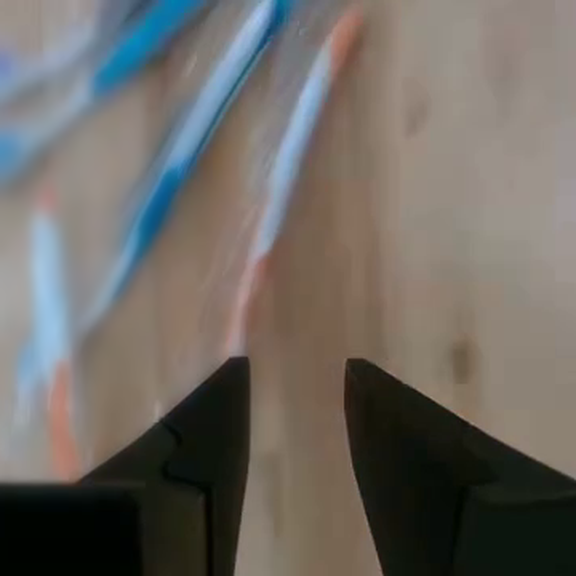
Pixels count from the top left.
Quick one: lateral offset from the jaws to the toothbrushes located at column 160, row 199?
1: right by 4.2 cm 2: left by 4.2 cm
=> 2: left by 4.2 cm
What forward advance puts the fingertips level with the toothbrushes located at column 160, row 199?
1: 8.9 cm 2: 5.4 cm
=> 1: 8.9 cm
